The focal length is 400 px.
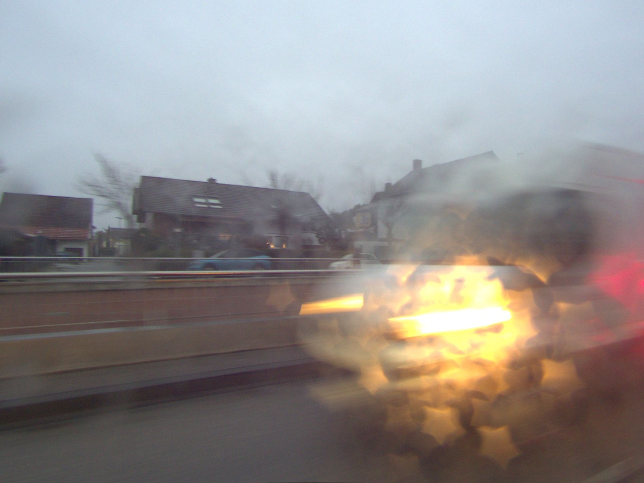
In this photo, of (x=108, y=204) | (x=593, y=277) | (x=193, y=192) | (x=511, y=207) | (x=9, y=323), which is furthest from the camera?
(x=193, y=192)

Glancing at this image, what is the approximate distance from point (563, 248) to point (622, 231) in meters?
1.12

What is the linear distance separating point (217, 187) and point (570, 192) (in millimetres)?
37123

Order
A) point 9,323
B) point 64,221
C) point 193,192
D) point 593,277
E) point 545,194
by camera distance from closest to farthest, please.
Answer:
point 593,277
point 545,194
point 9,323
point 193,192
point 64,221

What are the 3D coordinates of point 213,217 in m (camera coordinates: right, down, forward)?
(-9.33, -1.94, 33.96)

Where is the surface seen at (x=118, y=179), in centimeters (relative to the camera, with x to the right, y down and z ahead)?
(-709, -207, 1363)

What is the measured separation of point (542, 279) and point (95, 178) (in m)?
13.9

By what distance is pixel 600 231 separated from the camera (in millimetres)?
3707

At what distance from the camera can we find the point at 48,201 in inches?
2167

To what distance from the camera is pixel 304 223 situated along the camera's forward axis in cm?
3969

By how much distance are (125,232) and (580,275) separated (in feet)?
45.4

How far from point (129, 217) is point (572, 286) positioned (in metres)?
13.9

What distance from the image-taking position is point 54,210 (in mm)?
54596

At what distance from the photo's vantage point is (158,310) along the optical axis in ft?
41.3

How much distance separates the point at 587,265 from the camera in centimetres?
328

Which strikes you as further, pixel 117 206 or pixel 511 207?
pixel 117 206

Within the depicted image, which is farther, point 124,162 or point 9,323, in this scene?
point 124,162

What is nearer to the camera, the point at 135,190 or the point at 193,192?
the point at 135,190

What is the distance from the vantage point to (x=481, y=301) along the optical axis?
10.5ft

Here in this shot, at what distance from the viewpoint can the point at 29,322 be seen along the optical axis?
1089 centimetres

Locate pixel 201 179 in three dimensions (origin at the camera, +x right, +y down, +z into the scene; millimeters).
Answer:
(-11880, -5858, 38881)

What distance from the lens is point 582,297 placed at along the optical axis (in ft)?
11.1

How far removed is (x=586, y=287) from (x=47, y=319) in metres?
12.7
